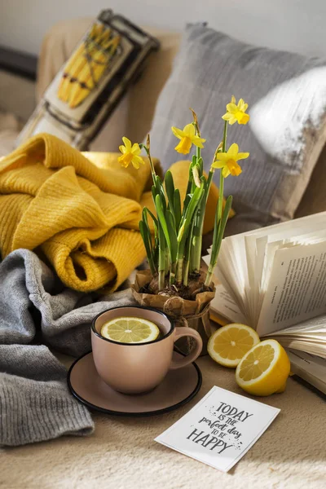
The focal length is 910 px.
What distance separates the dark rim saucer @ (135,413) from the camera? A rough figure will do. Reply in plain English.
=> Around 1.03m.
What's the depth of the pink ceramic cup @ (138,355) in this frame? A rough figure will do. Reply in plain English.
=> 1.02m.
Estimate how far from the lens the pink saucer @ (133,403) is. A rough figure will do. Reply in plain English.
=> That's 1.05m.
what is distance of the twine wrapped pot @ (178,310) to the camera
A rough figure will do. Reply in plain English.
=> Roughly 1.12m from the viewpoint.
is the greeting card @ (220,429) closer than 0.6m to the camera
True or false?
=> false
Need depth of the spot at (260,255) from the camera. A rough figure will do. Reply in plain English.
=> It's roughly 1.18m from the lens.
Kindly provide the distance between the spot at (260,255) and the twine wrapped pot @ (178,310). A rough figure will do. Reply in plain English.
=> Estimated: 0.14m.
